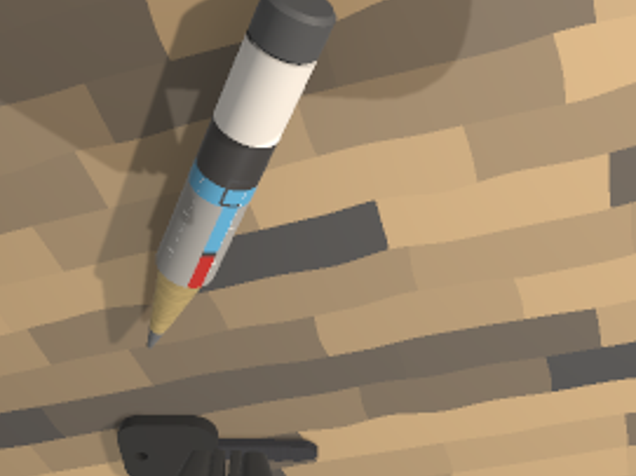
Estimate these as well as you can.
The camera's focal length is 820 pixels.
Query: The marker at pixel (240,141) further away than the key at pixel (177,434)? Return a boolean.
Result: False
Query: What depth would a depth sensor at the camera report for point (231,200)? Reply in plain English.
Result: The depth is 0.162 m.
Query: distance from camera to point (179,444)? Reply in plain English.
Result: That's 0.230 m.
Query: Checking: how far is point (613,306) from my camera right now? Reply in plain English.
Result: I'd estimate 0.197 m.
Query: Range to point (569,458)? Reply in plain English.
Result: The depth is 0.236 m.
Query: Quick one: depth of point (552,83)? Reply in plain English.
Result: Depth: 0.159 m.
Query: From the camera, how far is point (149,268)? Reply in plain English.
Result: Roughly 0.193 m from the viewpoint.
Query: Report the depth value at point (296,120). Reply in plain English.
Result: About 0.166 m.
